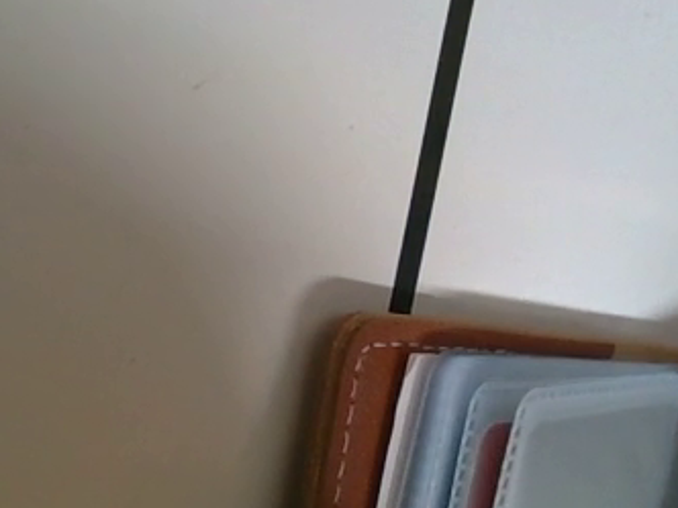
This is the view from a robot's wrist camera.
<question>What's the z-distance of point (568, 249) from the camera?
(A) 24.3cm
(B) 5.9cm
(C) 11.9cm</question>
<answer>C</answer>
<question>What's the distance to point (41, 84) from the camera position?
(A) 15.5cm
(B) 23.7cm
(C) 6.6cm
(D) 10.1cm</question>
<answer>C</answer>
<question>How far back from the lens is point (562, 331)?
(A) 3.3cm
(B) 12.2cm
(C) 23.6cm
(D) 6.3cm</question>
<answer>B</answer>
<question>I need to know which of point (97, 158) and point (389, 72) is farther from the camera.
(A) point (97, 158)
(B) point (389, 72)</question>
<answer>B</answer>
